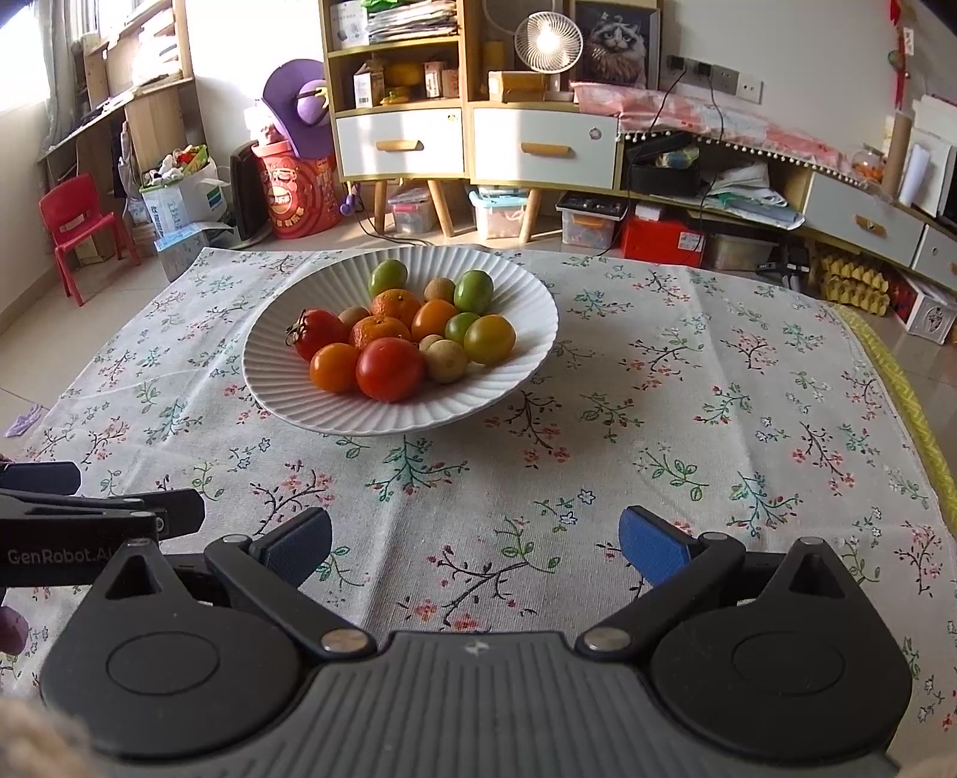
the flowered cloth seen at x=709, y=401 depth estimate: 26.6 centimetres
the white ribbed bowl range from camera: 25.8 centimetres
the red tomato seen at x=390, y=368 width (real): 3.8 centimetres
